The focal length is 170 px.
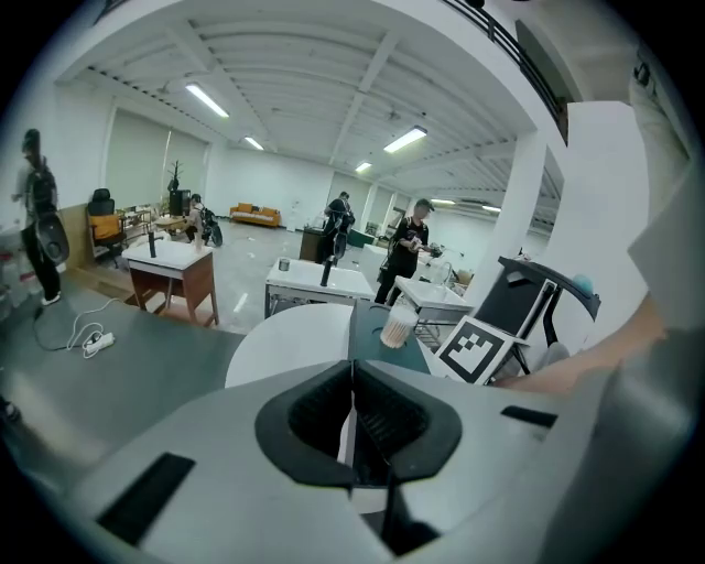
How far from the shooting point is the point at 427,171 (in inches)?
151.72

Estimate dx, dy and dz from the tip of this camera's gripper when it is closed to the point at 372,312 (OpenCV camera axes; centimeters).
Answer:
(4.5, 3.3, 32.6)

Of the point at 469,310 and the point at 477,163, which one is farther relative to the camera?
the point at 477,163

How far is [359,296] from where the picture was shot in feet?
3.68

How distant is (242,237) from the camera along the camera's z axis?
3.98m

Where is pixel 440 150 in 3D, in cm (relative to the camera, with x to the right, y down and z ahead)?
(173.6, -258.3, 259.8)

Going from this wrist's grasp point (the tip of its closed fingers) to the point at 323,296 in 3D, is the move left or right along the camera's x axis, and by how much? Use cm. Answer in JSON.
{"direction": "left", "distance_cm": 19.7}

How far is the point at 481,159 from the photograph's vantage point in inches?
77.50

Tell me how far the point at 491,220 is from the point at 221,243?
23.354 ft

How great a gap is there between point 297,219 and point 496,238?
5.65 meters

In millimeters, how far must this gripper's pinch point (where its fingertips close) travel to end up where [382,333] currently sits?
244

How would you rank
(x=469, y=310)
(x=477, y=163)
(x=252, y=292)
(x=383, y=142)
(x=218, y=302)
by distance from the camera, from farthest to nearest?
(x=383, y=142), (x=477, y=163), (x=252, y=292), (x=218, y=302), (x=469, y=310)

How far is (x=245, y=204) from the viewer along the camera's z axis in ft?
16.20

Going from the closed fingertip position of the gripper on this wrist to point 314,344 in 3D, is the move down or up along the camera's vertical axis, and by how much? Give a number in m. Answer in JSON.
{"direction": "down", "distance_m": 0.103}

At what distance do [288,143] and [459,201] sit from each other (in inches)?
220.92

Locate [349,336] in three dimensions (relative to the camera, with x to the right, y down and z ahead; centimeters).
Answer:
(-0.8, 15.2, 43.0)

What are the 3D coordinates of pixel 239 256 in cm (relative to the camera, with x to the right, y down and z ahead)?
(-227.4, -47.7, 296.0)

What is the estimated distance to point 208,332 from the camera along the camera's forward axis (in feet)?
3.14

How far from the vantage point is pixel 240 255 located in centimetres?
302.4

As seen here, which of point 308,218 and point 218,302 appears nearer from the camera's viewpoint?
point 218,302

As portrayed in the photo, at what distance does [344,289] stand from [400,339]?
79.3 cm

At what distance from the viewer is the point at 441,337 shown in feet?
6.58

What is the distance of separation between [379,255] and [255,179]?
16.332ft

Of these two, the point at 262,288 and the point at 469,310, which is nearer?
the point at 469,310

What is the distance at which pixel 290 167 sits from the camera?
481.6 cm

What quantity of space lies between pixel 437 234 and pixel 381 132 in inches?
150.50

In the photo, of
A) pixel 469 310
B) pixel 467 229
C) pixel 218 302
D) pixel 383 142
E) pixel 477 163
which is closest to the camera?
pixel 469 310
